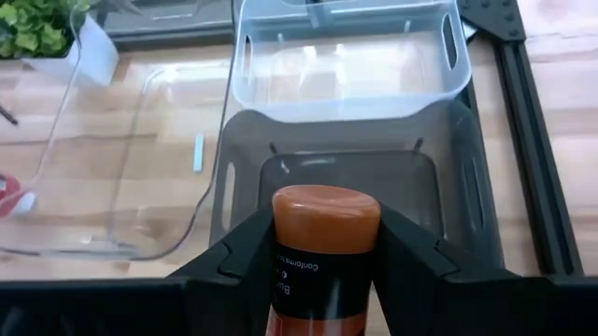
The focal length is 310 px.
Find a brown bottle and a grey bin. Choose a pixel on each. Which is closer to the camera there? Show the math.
Brown bottle: at (325, 246), depth ≈ 8.3 cm
Grey bin: at (341, 177), depth ≈ 30.9 cm
Comparison: 8.3 < 30.9
Closer to the camera: brown bottle
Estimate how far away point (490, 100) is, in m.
0.31
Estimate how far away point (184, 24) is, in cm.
40.1
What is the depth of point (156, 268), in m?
0.31
